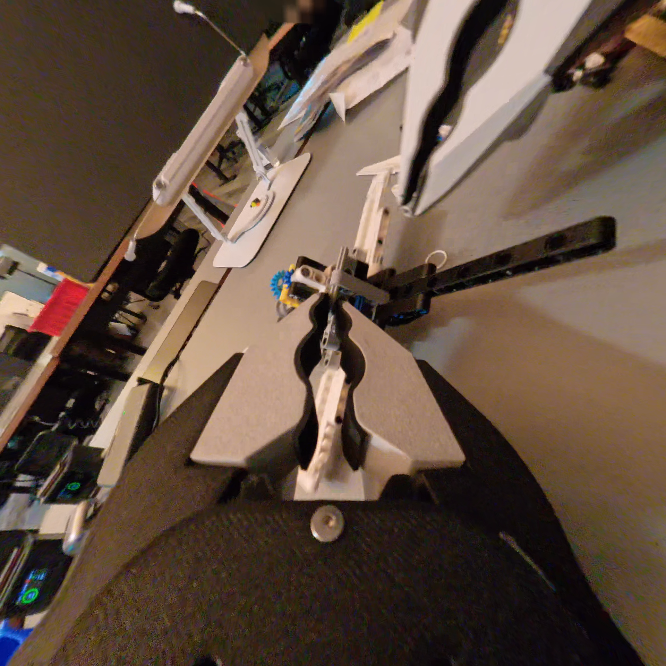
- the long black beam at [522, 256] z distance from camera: 10 centimetres
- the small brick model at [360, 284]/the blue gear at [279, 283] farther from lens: The blue gear
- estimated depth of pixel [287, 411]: 8 centimetres
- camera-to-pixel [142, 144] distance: 32 centimetres
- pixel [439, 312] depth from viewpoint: 19 centimetres
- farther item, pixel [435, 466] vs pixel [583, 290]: Pixel [583, 290]
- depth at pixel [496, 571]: 4 centimetres
